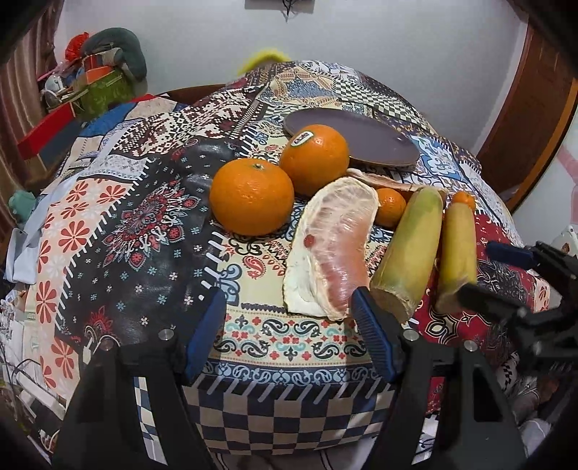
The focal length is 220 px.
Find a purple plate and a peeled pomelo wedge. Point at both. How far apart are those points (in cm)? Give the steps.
Purple plate: pixel (374, 142), depth ≈ 29.0 cm
Peeled pomelo wedge: pixel (326, 265), depth ≈ 13.3 cm
Offset across the image ≈ 18.3 cm
Depth offset = 29.0 - 13.3 = 15.7 cm
Straight-line distance = sqrt(offset across the image^2 + depth offset^2) = sqrt(18.3^2 + 15.7^2) = 24.1 cm
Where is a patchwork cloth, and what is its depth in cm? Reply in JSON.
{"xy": [133, 245], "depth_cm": 13.9}
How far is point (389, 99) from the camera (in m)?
0.510
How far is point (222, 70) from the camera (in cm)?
113.1
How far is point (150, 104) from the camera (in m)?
0.674
